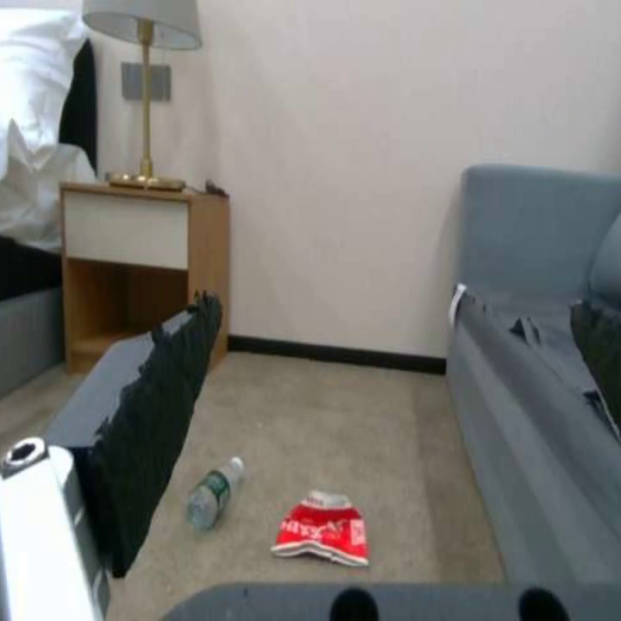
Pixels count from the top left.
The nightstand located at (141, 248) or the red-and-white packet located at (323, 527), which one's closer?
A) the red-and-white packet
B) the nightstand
A) the red-and-white packet
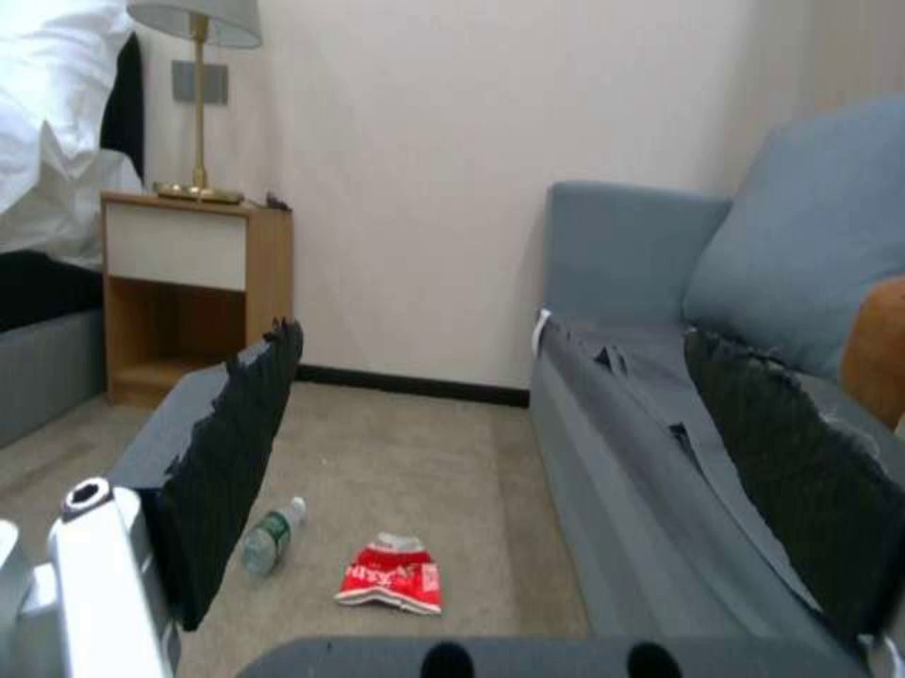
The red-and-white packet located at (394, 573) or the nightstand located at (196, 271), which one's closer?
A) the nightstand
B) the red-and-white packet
B) the red-and-white packet
